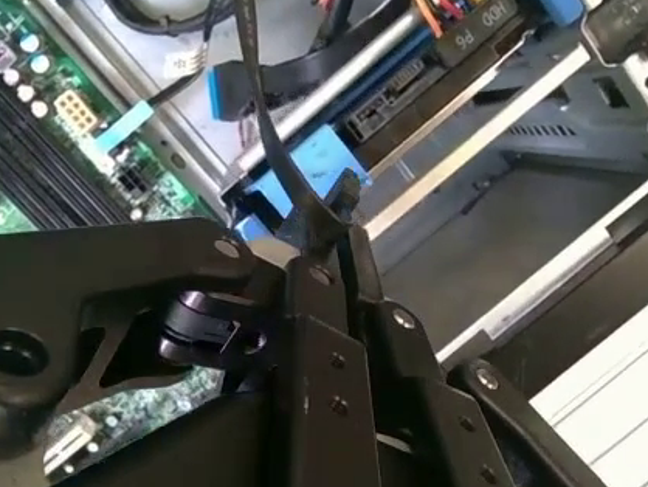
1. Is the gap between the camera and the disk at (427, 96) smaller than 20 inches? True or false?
true
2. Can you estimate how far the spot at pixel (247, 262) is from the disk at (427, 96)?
approx. 3.5 inches
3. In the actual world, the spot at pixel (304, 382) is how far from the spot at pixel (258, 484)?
approx. 0.6 inches
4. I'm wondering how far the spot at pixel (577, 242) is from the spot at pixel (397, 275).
approx. 6.0 inches
